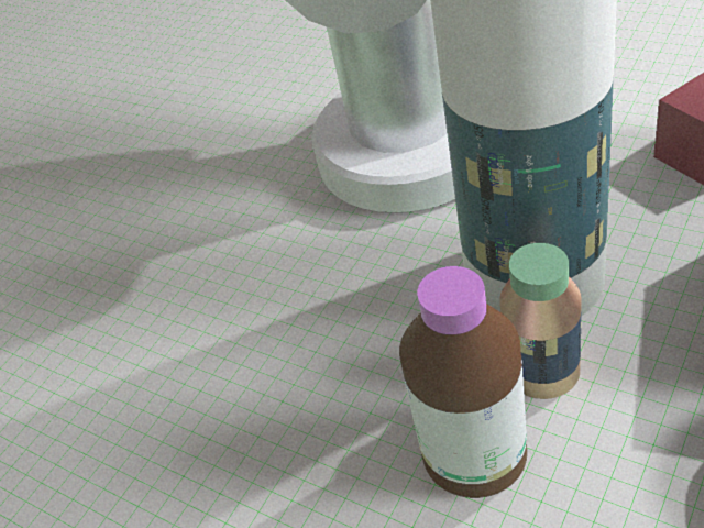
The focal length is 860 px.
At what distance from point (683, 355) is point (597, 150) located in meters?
0.139

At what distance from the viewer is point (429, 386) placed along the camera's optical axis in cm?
40.2

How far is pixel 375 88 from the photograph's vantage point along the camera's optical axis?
0.587 m

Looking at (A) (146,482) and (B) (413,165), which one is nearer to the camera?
(A) (146,482)

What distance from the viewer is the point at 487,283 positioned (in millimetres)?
524

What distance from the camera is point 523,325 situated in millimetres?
458

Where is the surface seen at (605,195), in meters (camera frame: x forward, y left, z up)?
(0.487, -0.142, 0.038)

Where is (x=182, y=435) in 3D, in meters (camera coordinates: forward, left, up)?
(0.527, 0.105, -0.106)

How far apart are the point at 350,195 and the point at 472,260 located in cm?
14.1

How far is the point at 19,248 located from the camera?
0.684 meters

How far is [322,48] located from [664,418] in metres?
0.482

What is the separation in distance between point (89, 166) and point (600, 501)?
0.509 m

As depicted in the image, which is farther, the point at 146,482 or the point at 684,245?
the point at 684,245

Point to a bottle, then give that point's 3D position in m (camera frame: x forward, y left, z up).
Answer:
(464,386), at (0.396, -0.052, -0.056)

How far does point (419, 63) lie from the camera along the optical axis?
22.65 inches

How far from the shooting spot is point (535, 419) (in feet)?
1.612

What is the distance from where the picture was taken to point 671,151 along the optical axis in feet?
1.984
